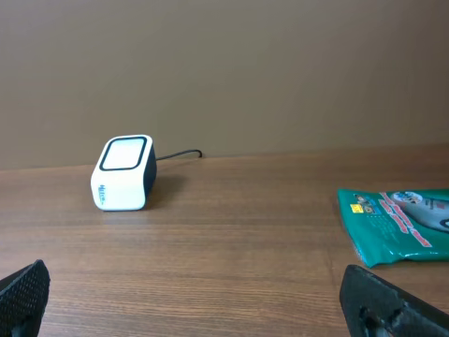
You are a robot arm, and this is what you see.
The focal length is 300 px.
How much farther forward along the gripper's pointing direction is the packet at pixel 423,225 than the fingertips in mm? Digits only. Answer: 225
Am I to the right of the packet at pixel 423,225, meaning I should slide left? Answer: No.
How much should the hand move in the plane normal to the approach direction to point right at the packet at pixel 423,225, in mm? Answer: right 268, down 138
